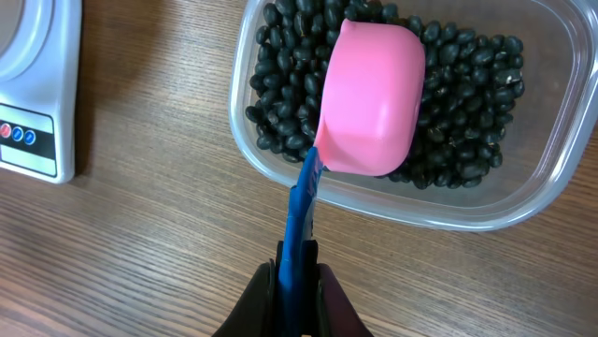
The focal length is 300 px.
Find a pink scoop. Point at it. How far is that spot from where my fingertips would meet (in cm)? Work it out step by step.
Where the fingertips would meet: at (295, 279), depth: about 9.5 cm
Pink scoop: at (377, 68), depth: about 12.9 cm
Ahead = object depth - fingertip depth = 12.9 - 9.5 = 3.4 cm
Right of the fingertips: about 3.5 cm
Down from the fingertips: about -7.7 cm
Distance = sqrt(ahead^2 + right^2 + down^2) = sqrt(3.4^2 + 3.5^2 + (-7.7)^2) = 9.1 cm
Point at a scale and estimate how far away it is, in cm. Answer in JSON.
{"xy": [40, 22], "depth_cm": 22.5}
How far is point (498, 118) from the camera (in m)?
0.167
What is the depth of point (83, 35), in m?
0.258
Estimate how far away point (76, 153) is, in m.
0.276
